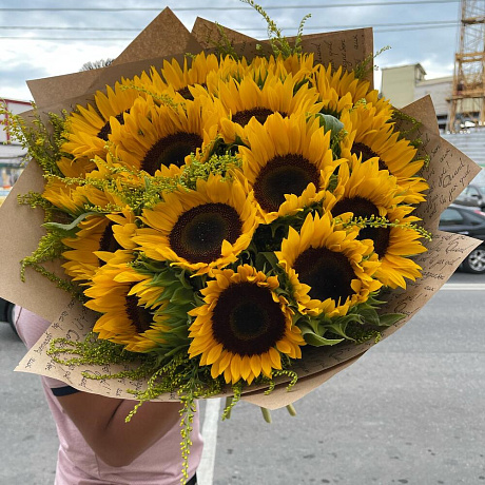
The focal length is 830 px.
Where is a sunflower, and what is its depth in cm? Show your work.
Pixel: (376, 205)
Opposite edges: (352, 156), (411, 278)
Size in the image = sqrt((411 - 352)**2 + (278 - 156)**2) = 136 px
Real size ~ 16.8 cm
Depth = focal length * real size / size in the image = 830 * 16.8 / 136 = 102.5 cm
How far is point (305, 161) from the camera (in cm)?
104.0
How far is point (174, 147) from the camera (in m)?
1.08
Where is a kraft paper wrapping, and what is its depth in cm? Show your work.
Pixel: (131, 64)
Opposite edges: (4, 246), (477, 170)
Size in the image = sqrt((477 - 4)**2 + (246 - 170)**2) = 479 px
Real size ~ 63.3 cm
Depth = focal length * real size / size in the image = 830 * 63.3 / 479 = 109.7 cm
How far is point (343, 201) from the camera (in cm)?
102.6
